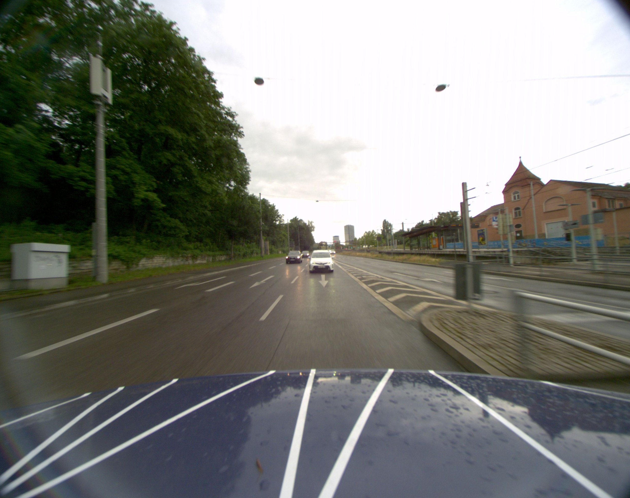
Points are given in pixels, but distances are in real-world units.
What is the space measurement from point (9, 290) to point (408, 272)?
64.1ft

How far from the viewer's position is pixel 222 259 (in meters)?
28.1

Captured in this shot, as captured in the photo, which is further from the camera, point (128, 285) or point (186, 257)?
point (186, 257)

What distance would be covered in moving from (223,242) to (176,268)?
743 inches

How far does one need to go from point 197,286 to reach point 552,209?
6137 centimetres

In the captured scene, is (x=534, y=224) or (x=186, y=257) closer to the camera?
(x=186, y=257)

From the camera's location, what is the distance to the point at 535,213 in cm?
3930

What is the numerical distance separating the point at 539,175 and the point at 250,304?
224ft

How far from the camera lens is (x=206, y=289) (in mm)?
10775

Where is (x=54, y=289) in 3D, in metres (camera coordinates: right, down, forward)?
(-11.13, 1.72, 9.72)

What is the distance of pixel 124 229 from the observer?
2147 centimetres

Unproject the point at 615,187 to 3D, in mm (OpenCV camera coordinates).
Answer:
(56559, -11523, 43986)

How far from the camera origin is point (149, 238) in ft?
61.4

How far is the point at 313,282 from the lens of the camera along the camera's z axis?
38.7 feet

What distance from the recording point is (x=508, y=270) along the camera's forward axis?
13777mm

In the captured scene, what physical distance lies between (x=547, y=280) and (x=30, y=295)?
21.6 meters

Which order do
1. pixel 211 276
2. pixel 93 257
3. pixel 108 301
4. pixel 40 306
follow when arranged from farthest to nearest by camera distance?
pixel 211 276 > pixel 93 257 > pixel 108 301 > pixel 40 306

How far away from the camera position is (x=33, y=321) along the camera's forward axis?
6.06 metres

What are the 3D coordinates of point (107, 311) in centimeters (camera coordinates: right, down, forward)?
(-637, 192, 696)

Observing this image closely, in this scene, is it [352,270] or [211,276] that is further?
[352,270]

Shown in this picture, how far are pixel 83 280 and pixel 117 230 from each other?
11.7 meters

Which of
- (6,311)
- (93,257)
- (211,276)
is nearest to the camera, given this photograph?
(6,311)

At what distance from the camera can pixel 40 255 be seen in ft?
30.6
